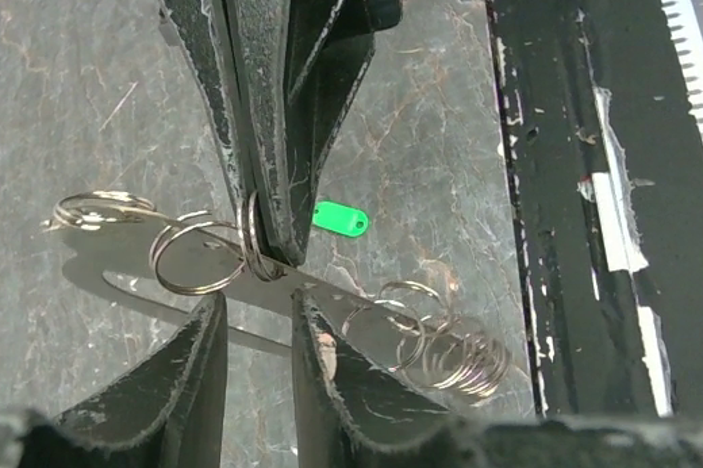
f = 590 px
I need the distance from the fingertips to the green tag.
32.4 centimeters.

